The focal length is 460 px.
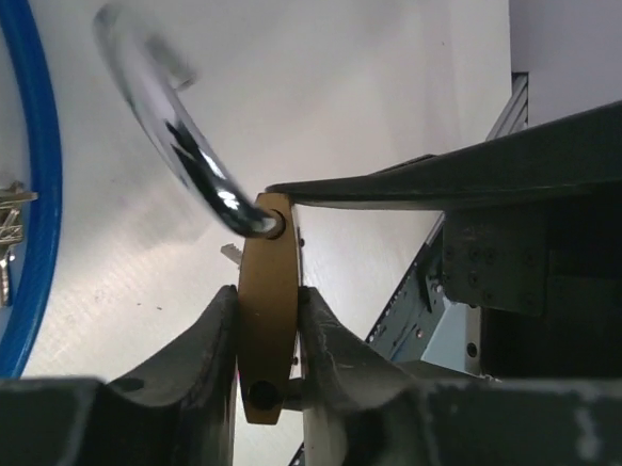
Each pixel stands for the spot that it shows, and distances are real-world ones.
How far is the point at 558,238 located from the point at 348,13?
23.7 cm

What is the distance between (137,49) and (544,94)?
69.4 centimetres

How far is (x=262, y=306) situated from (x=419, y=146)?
36.8cm

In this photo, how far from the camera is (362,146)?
36.7cm

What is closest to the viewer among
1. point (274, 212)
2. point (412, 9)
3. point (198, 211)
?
point (274, 212)

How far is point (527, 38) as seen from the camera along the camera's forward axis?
681mm

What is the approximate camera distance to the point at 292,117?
0.294 meters

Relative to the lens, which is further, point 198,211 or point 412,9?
point 412,9

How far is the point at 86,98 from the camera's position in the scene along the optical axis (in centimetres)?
18.4

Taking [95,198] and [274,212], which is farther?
[95,198]

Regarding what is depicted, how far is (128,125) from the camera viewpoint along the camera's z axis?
0.201 metres

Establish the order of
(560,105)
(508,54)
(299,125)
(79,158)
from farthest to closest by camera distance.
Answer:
(560,105)
(508,54)
(299,125)
(79,158)

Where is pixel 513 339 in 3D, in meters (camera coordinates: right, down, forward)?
(0.077, 0.041, 0.181)

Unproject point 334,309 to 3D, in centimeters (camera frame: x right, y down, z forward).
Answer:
(1.8, 6.2, 37.3)

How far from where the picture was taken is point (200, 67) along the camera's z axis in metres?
0.229

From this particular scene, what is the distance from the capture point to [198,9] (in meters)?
0.222

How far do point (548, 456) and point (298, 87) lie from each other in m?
0.283

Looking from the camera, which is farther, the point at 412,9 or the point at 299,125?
the point at 412,9

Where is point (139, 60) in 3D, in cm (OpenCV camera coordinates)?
(-7.6, -7.6, 19.6)

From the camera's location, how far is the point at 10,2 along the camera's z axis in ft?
0.497

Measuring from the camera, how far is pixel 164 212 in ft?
0.739

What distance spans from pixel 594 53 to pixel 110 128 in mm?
686

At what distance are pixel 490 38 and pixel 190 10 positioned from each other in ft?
1.507
